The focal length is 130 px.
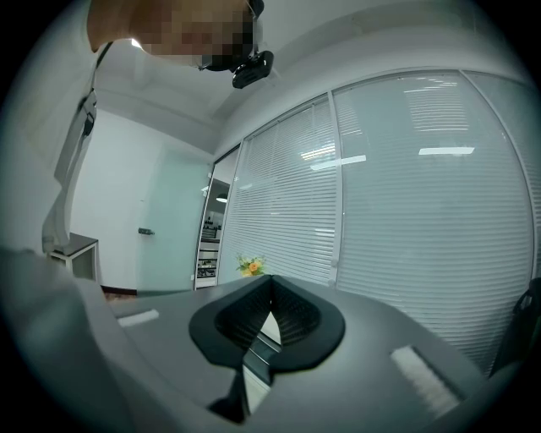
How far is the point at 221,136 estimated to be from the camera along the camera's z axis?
208.8cm

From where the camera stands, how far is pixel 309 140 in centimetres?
79.0

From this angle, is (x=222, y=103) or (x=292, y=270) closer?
(x=292, y=270)

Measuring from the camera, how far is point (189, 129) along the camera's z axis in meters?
1.788

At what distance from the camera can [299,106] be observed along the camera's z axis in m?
0.907

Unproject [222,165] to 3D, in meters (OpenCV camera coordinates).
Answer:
(-0.834, -0.817, 2.031)

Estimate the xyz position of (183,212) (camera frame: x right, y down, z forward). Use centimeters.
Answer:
(-135.6, -0.5, 172.9)

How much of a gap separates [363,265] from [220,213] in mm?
2217

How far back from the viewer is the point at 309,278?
0.601 m

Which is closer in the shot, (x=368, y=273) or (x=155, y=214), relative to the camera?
(x=368, y=273)

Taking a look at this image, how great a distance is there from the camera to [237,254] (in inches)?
41.29

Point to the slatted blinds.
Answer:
(406, 194)

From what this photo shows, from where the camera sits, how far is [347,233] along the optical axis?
1.717 feet

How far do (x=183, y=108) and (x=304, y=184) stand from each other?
8.733 feet

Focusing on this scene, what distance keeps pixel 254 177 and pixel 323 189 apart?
0.670 metres

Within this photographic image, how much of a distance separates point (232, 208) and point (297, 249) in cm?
80.0

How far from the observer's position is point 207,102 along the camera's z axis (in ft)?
6.041
